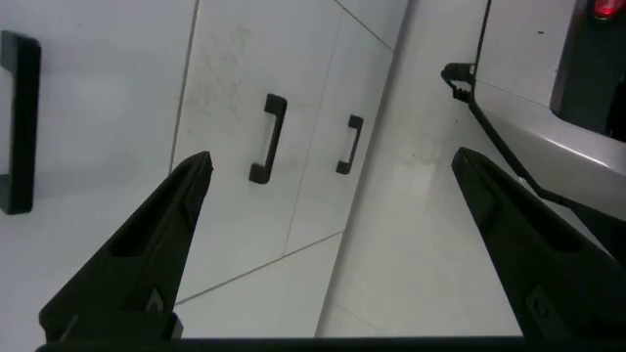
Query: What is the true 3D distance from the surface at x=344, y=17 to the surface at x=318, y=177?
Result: roughly 20.3 centimetres
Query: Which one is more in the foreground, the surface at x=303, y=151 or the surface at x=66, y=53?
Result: the surface at x=66, y=53
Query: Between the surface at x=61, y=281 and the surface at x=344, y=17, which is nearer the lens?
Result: the surface at x=61, y=281
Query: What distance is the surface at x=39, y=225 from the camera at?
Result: roughly 19.3 centimetres
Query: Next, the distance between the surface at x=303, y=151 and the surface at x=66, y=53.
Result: roughly 25.4 centimetres
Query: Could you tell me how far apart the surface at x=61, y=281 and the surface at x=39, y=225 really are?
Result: roughly 4.4 centimetres
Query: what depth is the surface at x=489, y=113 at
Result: roughly 41.8 centimetres
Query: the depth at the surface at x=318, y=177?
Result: roughly 44.4 centimetres
